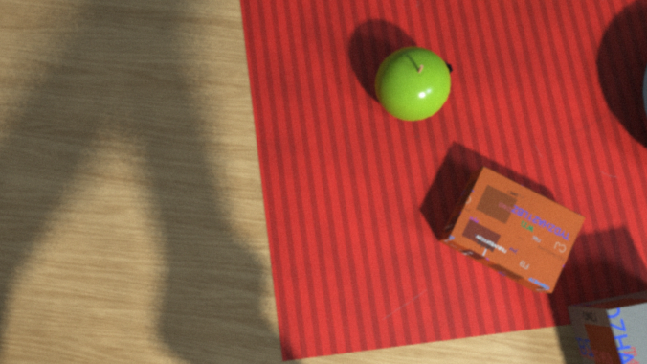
> dist the box seen at (512, 230) to pixel (444, 72)? (in millimetres) No need to be exact.
131 millimetres
> Depth estimate for the box seen at (512, 230), please. (in millimetres) No need to be exact.
435 millimetres
> Not the pixel distance, the real one: how far is pixel (150, 115) from pixel (400, 337)? (in millimetres) No need to be exact.
278 millimetres
> In this picture, how far from the camera is pixel (345, 21)? (in millimetres) No need to be exact.
494 millimetres
> How distant is pixel (536, 217) from pixel (604, 113)? (in millimetres) No need to be exact.
124 millimetres
> Depth to pixel (604, 113), please. (in millimetres) No need to be exact.
486 millimetres
